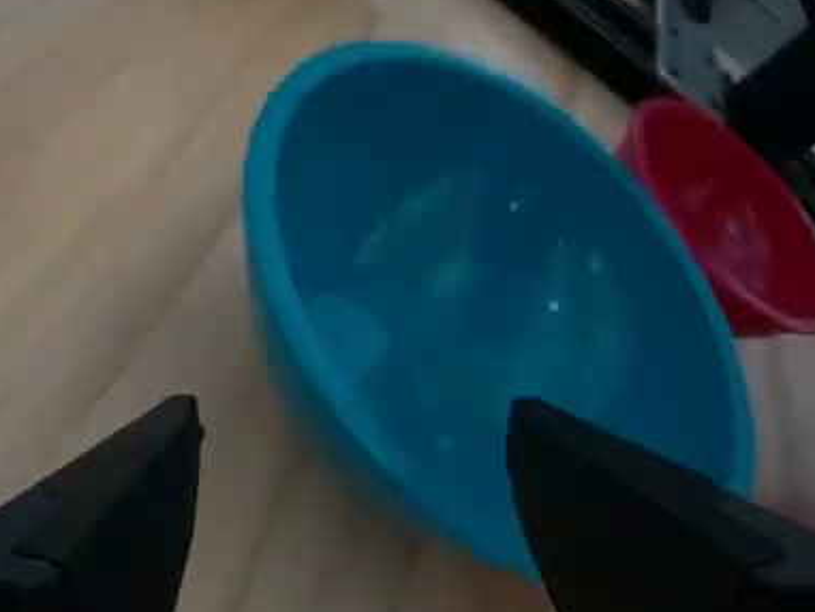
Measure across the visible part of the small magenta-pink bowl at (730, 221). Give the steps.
Actual size ≈ 11.2 cm
Edge pixels: (657, 100), (810, 332)
Apparent size = √((810 - 657)² + (332 - 100)²) = 278 px
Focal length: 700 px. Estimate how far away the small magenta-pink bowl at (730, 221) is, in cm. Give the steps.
Depth = focal length · actual size / apparent size = 700 · 11.2 / 278 = 28.2 cm
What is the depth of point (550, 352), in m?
0.217
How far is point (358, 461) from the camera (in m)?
0.133
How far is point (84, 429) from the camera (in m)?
0.162
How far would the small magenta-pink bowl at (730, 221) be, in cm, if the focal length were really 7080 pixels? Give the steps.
Depth = focal length · actual size / apparent size = 7080 · 11.2 / 278 = 285.2 cm
